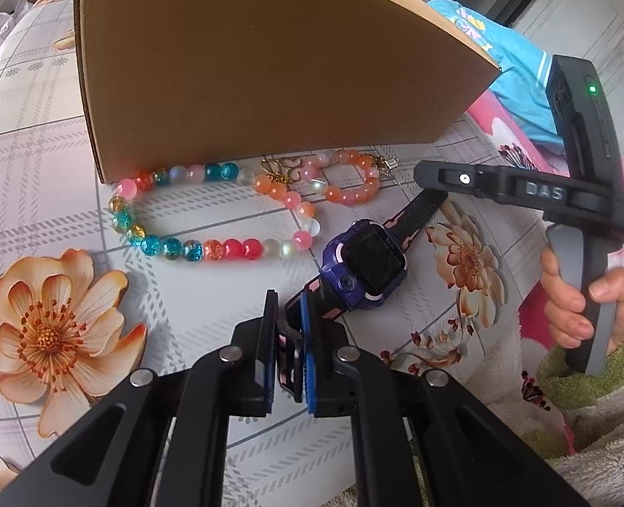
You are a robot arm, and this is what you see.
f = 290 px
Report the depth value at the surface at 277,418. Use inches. From the viewpoint of this photo, the surface at 277,418 is 4.3 in away.
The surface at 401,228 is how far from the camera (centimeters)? The camera is separated from the surface at 401,228 by 17.5 cm.
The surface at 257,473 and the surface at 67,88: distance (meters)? Taking depth into account, the surface at 257,473 and the surface at 67,88 are 0.253 m apart.
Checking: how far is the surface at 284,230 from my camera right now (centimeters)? The surface at 284,230 appears at a camera distance of 15.0 cm.
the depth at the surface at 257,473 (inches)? The distance between the lens and the surface at 257,473 is 3.7 in.
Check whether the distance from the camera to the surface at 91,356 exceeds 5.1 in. No.
